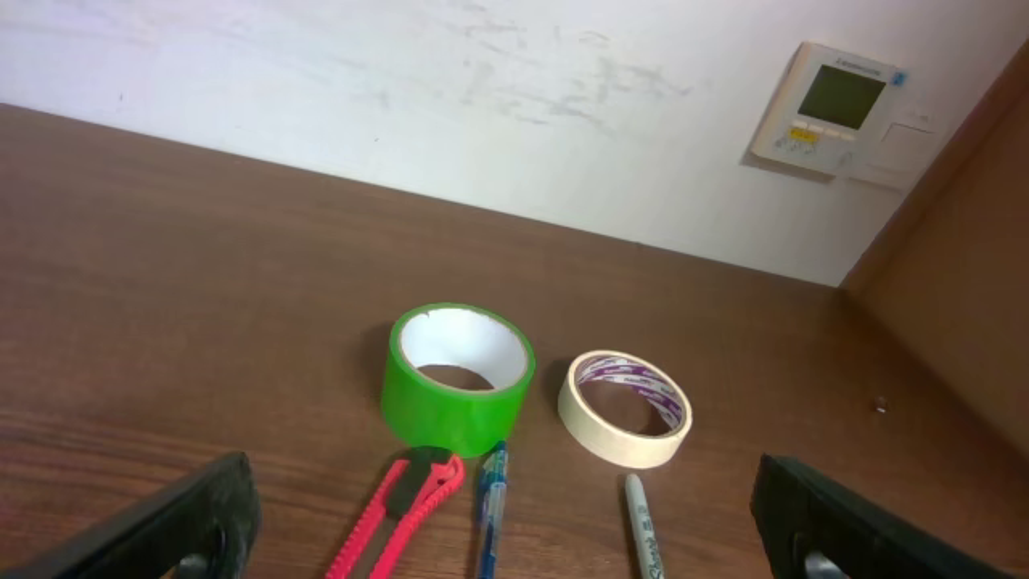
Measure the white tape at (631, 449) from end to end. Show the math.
True span ≈ 8.3 cm
Endpoints: (566, 381), (683, 439)
Apparent span = √((683 - 566)² + (439 - 381)²) = 131 px
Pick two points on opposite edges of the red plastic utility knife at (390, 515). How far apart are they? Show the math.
True span ≈ 2.6 cm
Endpoints: (371, 500), (412, 533)
Apparent span = √((412 - 371)² + (533 - 500)²) = 53 px
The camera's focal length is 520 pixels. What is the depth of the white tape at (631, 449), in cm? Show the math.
Depth = focal length × true span / apparent span = 520 × 8.3 / 131 = 32.9 cm
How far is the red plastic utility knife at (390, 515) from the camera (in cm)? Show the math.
Depth = focal length × true span / apparent span = 520 × 2.6 / 53 = 25.5 cm
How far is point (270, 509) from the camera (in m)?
0.254
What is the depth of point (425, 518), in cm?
27.1
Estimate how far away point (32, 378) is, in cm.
28.0
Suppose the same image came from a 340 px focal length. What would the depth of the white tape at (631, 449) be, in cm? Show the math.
Depth = focal length × true span / apparent span = 340 × 8.3 / 131 = 21.5 cm
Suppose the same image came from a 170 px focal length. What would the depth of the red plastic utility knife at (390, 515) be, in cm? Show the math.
Depth = focal length × true span / apparent span = 170 × 2.6 / 53 = 8.3 cm
